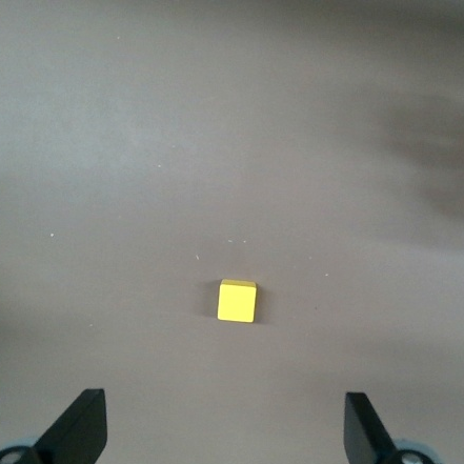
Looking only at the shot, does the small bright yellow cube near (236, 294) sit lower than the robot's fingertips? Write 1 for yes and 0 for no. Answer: 0
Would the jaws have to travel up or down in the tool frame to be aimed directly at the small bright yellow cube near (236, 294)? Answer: down
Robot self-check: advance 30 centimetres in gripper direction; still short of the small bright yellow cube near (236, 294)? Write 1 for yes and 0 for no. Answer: 1
